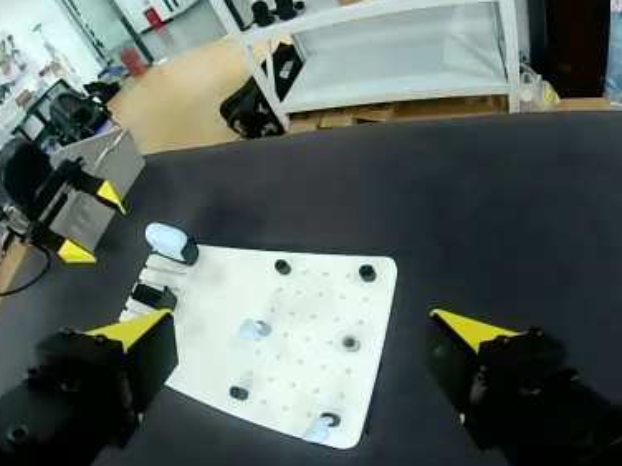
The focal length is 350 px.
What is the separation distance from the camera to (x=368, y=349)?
254 mm

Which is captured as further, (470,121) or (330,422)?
(470,121)

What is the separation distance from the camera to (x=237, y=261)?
354 millimetres

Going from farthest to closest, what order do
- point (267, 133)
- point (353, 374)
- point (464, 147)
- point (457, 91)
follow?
point (267, 133) > point (457, 91) > point (464, 147) > point (353, 374)

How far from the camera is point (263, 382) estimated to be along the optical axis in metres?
0.268

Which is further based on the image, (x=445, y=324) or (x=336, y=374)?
(x=336, y=374)

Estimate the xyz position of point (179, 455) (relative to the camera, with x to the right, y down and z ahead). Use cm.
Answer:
(-11.6, 20.4, 25.3)

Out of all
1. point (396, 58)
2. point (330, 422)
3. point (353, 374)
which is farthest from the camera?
point (396, 58)

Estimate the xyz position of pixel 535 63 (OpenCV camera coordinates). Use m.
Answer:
(1.026, -0.740, 1.211)

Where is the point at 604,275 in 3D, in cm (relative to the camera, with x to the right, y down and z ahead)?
(23.3, 4.2, 20.5)

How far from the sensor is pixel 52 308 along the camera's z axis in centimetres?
44.1

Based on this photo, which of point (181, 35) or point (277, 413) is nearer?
point (277, 413)

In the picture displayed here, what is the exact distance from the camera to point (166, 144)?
225.5 centimetres

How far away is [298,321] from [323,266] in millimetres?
54

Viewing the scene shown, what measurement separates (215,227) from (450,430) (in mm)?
325

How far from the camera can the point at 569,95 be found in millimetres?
1142

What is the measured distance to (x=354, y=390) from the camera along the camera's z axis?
0.240m

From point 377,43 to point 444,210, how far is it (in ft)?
5.684

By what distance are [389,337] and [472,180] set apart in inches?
6.60

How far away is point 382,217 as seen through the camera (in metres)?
0.326

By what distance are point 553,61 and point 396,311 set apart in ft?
4.778

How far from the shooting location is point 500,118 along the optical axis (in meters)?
0.335
